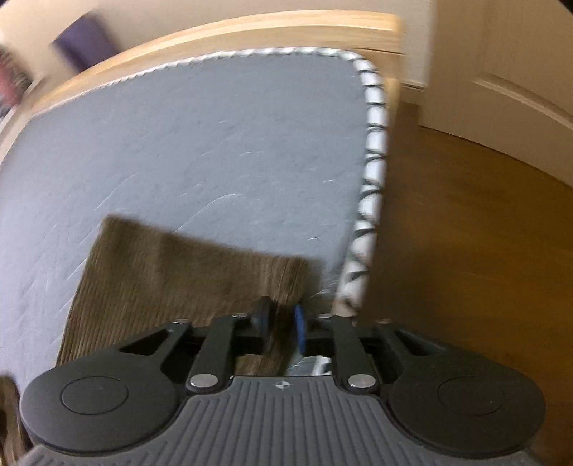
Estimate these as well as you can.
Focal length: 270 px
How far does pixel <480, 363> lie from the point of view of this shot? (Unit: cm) approx. 5.6 cm
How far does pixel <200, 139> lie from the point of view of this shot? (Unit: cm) approx. 26.3 cm
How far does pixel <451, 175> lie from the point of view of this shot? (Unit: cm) approx. 55.8 cm
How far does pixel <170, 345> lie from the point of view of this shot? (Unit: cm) approx. 7.2 cm
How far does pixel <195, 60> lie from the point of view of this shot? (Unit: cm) approx. 34.6 cm
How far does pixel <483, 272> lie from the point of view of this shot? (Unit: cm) approx. 46.4 cm
